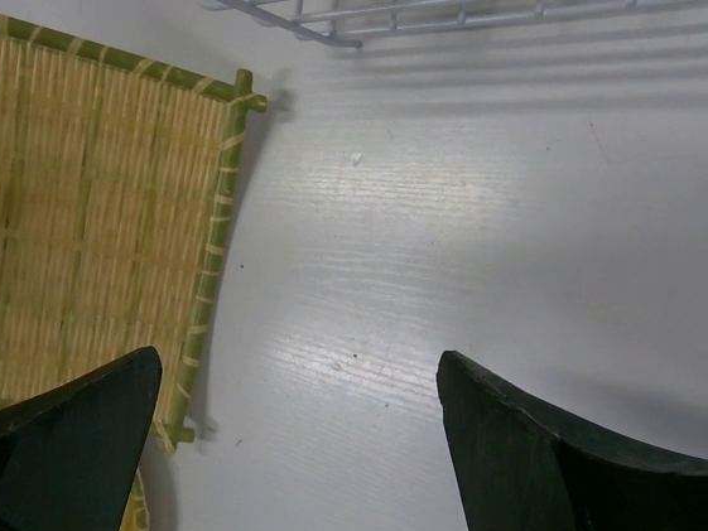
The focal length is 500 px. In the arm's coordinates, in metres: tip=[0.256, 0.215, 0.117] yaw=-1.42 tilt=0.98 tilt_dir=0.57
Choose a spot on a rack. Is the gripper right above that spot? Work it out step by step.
Rack: at (342, 24)
Going straight down, the gripper lands at: (420, 336)
Gap right in the picture ≈ -0.038 m
Gap up in the picture ≈ 0.157 m
Picture right, in the arm's axes = (cos(yaw), sin(yaw)) = (cos(-1.42), sin(-1.42)) = (0.150, -0.989)
Picture up, in the arm's axes = (-sin(yaw), cos(yaw)) = (0.989, 0.150)
Move = gap right × picture right + gap up × picture up = -0.038 × (0.150, -0.989) + 0.157 × (0.989, 0.150) = (0.150, 0.061) m
New position = tip + move = (0.256, 0.215) + (0.150, 0.061) = (0.406, 0.276) m
Distance to move = √(0.150² + 0.061²) = 0.162 m
Lined up (within 0.02 m)? 0.162 ≥ 0.02, so no
